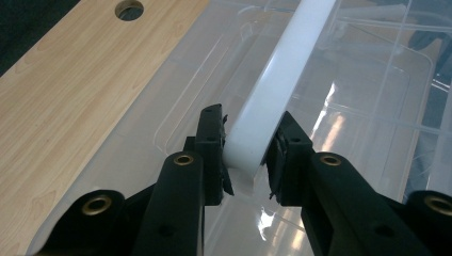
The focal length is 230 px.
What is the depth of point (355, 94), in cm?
36.2
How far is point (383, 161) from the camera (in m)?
0.334
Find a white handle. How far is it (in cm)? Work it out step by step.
Position in the image: (288, 68)
Opposite edges: (261, 73), (293, 88)
Size in the image = sqrt((293 - 261)**2 + (88 - 73)**2) = 35 px
True size ~ 1.5 cm
Depth = focal length * true size / size in the image = 230 * 1.5 / 35 = 9.9 cm
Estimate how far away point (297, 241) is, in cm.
29.3
